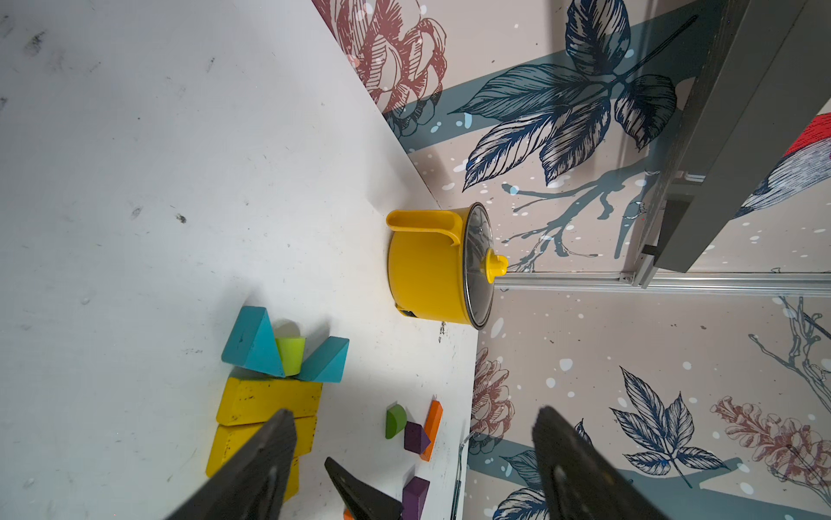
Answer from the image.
Input: Which is positioned closer to the gripper's fingertips, the teal triangle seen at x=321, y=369 or the yellow pot seen at x=446, y=264?
Output: the teal triangle
Input: The yellow block seen at x=252, y=401 won't move. To reach it, does the yellow pot seen at x=446, y=264 go up or down in the image?
Output: down
Input: Someone wants to drag the yellow block seen at x=252, y=401 to the yellow pot seen at x=446, y=264. Do they drag it right or left in the picture?
Output: right
Input: Depth from the camera, the yellow block seen at x=252, y=401 as reference: is the yellow pot seen at x=446, y=264 closer or farther?
Output: farther
